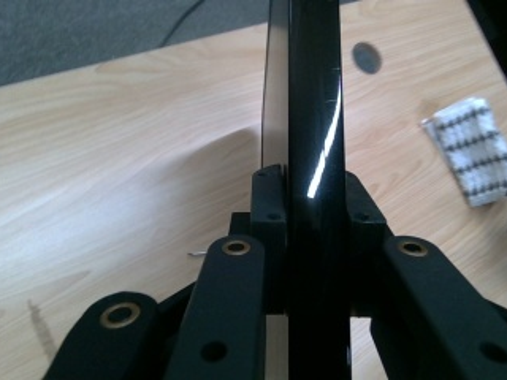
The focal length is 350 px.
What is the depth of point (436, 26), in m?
0.537
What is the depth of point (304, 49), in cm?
9.1
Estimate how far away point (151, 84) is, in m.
0.374
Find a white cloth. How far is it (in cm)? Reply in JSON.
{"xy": [469, 140], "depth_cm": 46.5}
